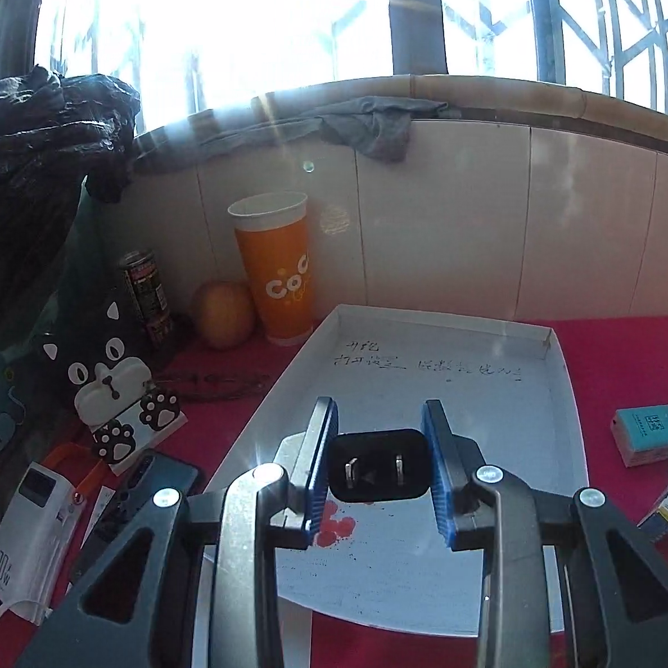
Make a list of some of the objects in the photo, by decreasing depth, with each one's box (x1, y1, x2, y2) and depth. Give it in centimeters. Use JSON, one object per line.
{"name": "black beverage can", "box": [118, 250, 173, 349], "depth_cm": 33.9}
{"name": "orange paper cup", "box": [228, 191, 313, 346], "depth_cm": 31.8}
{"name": "black smartphone", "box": [69, 450, 201, 584], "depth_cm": 23.4}

